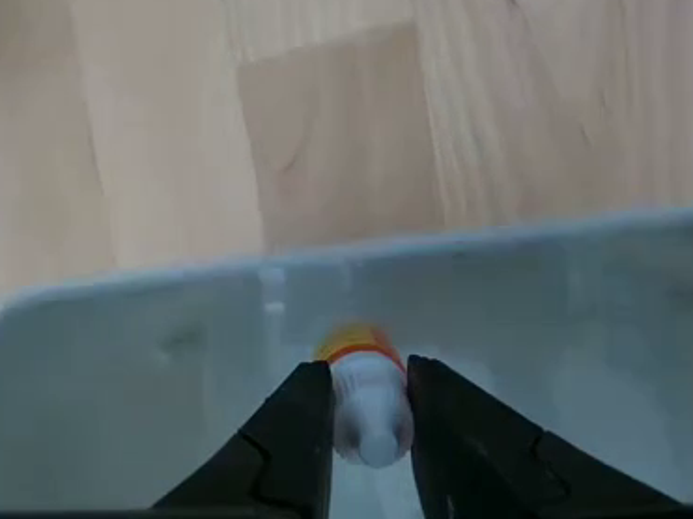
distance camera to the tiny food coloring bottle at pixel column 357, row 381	3.8 in.
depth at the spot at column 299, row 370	3.9 in.
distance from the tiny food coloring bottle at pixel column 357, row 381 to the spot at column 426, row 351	2.0 in.
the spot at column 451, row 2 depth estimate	5.7 in.
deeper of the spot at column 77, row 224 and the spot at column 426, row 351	The spot at column 77, row 224.
